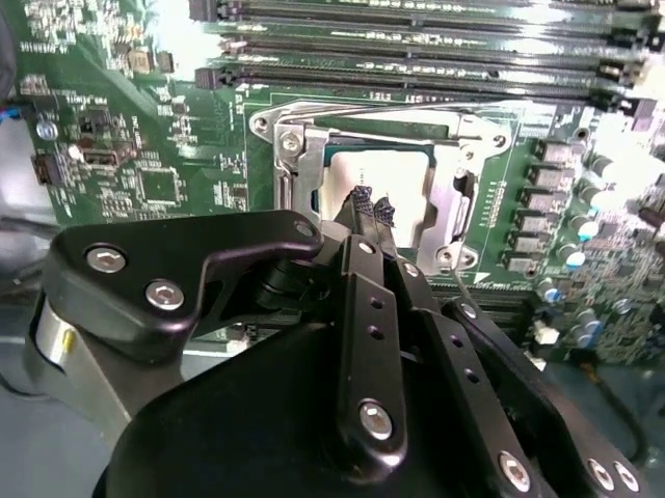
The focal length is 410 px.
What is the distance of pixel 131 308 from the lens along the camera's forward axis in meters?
0.066

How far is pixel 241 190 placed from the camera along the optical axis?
0.582 ft

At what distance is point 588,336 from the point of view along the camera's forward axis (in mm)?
203

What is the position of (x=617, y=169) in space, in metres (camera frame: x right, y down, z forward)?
(0.112, -0.030, 0.159)

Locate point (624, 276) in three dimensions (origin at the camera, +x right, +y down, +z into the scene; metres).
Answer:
(0.139, 0.014, 0.192)

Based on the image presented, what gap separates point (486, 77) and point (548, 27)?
2.4 centimetres

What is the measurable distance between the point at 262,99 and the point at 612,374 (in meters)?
0.226

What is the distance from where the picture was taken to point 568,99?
0.151 m

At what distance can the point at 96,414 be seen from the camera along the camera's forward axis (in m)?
0.068

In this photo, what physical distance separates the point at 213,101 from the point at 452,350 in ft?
0.417

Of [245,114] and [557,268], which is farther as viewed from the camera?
[557,268]

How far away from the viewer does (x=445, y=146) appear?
0.154 m

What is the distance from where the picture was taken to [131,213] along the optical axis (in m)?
0.185

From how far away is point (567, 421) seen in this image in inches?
3.45

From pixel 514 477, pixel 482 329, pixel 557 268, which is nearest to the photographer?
pixel 514 477

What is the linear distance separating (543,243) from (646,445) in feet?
0.328

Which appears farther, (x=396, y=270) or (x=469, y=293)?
(x=469, y=293)

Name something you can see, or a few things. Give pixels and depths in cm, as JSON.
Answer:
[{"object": "cover", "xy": [293, 171], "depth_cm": 16.8}, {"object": "cpu", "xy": [390, 176], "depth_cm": 16.3}]
